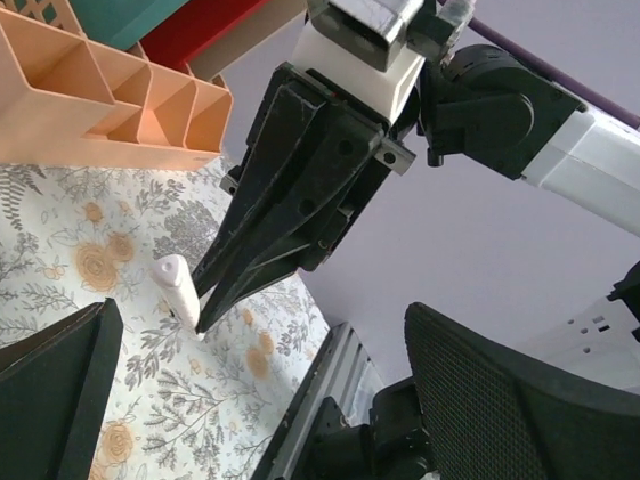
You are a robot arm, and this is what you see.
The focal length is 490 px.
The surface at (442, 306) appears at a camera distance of 812 millimeters.
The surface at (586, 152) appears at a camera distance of 312 millimeters.
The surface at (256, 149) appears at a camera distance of 234 millimeters.
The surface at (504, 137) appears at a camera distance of 296 millimeters.
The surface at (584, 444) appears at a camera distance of 68 millimeters.
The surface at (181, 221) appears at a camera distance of 539 millimeters.
